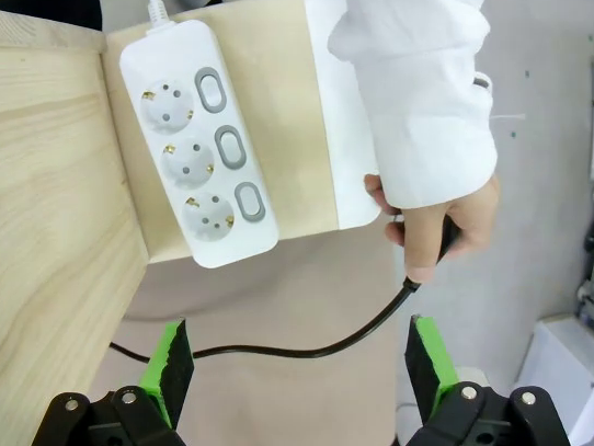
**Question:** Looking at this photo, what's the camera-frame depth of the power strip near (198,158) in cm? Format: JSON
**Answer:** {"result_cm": 27.0}

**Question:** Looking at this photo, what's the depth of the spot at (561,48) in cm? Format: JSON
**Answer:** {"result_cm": 121.7}

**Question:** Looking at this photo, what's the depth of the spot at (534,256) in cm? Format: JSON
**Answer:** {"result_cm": 150.9}

